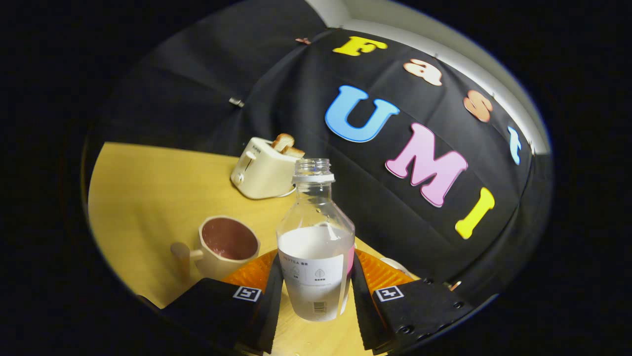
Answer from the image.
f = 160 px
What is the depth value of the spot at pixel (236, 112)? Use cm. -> Close to 84.7cm.
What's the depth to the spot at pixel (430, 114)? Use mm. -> Looks like 580mm.
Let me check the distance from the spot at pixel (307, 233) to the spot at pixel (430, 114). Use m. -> My estimate is 0.838m.
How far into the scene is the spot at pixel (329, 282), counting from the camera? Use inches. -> 3.8in or so.
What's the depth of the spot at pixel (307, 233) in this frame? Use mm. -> The depth is 100mm.
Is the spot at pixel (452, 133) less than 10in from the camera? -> no
